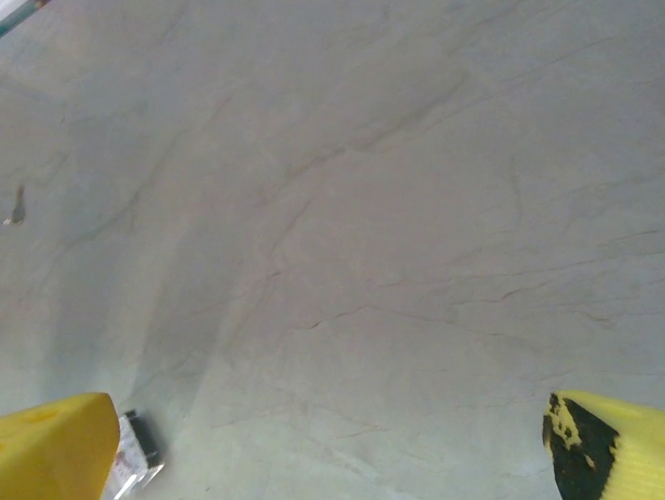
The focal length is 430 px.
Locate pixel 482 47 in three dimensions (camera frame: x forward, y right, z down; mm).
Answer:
(291, 101, -137)

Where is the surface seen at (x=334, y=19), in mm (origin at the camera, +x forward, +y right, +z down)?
(351, 1, -189)

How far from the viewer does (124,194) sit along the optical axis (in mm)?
453

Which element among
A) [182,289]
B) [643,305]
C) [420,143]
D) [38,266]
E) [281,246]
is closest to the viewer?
[643,305]

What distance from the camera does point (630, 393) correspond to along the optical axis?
9.13 inches

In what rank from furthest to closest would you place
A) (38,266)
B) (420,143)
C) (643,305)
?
(38,266) > (420,143) > (643,305)

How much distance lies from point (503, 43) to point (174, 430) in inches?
15.98

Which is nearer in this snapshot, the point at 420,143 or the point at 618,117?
the point at 618,117

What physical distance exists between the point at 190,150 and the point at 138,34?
0.18 meters

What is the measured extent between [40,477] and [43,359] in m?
0.52

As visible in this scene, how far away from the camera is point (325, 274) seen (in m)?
0.33

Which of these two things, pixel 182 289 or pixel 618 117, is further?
pixel 182 289

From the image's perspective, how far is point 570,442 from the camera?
0.279 ft

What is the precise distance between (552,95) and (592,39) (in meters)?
0.04

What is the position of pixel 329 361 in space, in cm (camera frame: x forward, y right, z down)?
(31.7, -0.2, 8.3)

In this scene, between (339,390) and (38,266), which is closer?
(339,390)

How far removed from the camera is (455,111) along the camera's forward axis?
0.29 meters

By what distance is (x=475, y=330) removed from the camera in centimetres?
27.2

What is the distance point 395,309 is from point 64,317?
1.301 ft

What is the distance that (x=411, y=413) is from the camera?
0.935ft

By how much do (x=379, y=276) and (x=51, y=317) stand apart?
1.355 ft

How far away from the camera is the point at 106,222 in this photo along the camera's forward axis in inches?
18.23

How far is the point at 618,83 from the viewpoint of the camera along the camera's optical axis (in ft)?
0.82
